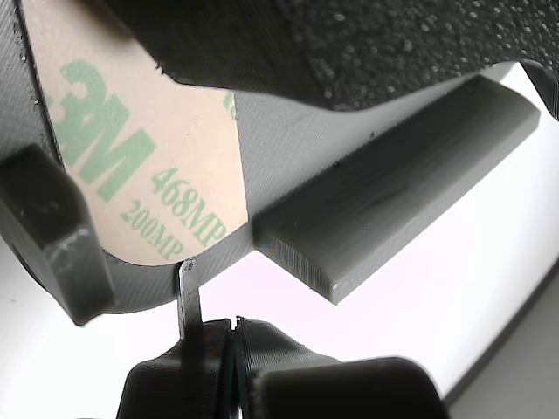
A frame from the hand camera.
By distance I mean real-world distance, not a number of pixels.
Tell me how far it is between point x=337, y=139 and point x=100, y=278.
Approximately 7.2 centimeters.
I want to know how far point x=325, y=101 is from the camera.
6.2 centimeters, roughly.
What's the length of the vector from point x=224, y=71 to point x=267, y=164?
Close to 5.0 centimeters.
i need the depth for point x=100, y=278
About 6.4 centimeters.
